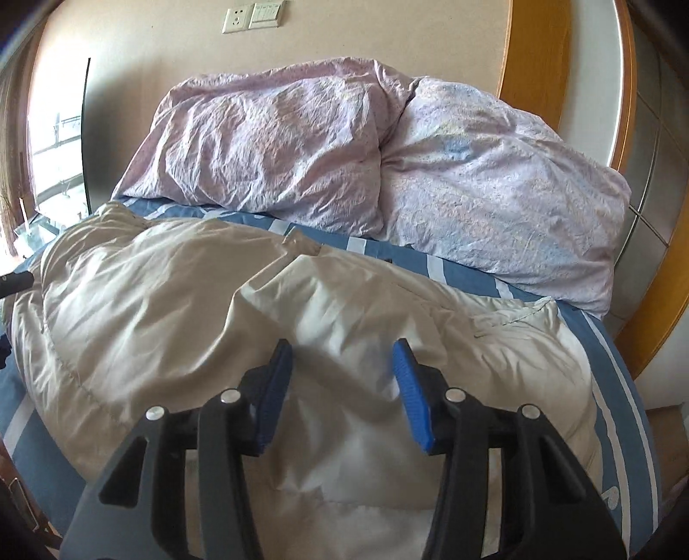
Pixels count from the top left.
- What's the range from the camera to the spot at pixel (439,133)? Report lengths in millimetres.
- about 366 millimetres
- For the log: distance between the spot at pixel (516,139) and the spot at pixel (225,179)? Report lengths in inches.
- about 20.4 inches
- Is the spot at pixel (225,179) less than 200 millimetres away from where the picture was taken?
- no
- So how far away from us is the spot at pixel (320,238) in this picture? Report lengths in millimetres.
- about 408 millimetres
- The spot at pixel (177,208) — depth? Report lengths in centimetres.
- about 43.5 centimetres
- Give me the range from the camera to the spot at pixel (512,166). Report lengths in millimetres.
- about 349 millimetres
